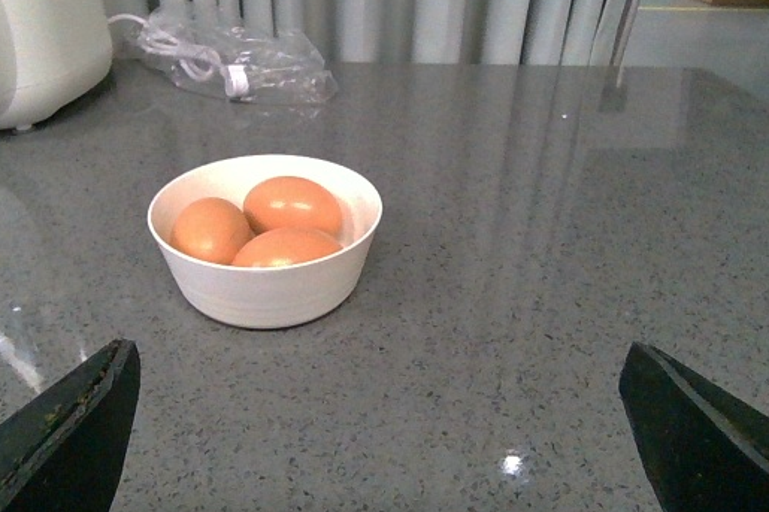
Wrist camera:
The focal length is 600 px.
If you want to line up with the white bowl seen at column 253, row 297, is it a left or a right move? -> Left
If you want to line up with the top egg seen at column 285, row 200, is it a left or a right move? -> Left
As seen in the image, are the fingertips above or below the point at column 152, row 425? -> Above
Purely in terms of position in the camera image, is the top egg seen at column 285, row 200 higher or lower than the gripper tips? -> Higher
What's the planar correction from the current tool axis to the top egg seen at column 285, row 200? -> Left 2.8 centimeters, down 8.0 centimeters
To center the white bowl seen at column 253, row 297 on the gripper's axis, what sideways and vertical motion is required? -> Left 4.0 centimeters, down 9.3 centimeters
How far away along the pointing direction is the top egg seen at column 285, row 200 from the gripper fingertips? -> 21.1 centimeters
